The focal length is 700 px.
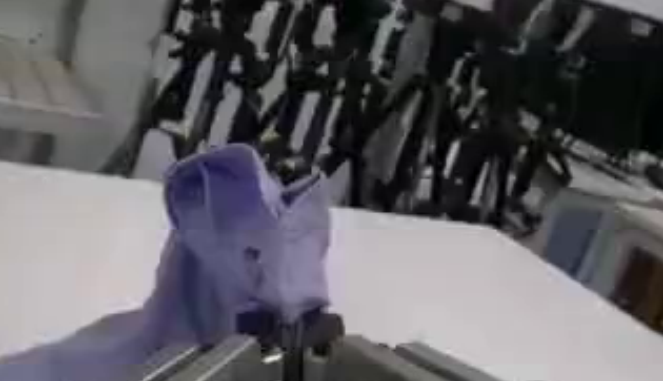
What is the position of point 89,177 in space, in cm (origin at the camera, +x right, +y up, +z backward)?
(-22.5, 1.1, -62.3)

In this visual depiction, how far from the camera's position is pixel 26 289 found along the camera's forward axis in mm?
424

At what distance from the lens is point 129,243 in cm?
53.5

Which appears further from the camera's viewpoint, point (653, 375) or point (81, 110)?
point (81, 110)

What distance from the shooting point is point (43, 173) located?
59.5cm

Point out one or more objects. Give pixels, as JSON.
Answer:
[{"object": "pinched cloth", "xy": [243, 241]}]

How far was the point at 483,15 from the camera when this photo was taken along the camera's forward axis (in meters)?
1.49

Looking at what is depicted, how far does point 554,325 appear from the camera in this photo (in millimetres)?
727

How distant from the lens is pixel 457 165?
1.51 meters

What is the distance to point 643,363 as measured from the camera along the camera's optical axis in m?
0.72

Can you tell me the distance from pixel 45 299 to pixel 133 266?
0.09 m

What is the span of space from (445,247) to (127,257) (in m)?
0.42

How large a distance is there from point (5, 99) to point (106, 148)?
0.16 m

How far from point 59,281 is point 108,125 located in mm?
618

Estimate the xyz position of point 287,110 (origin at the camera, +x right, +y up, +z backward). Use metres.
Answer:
(-0.089, 0.155, -1.337)

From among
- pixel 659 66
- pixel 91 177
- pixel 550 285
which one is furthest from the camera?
pixel 659 66

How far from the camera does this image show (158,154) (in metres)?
1.44

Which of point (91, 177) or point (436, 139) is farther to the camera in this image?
point (436, 139)
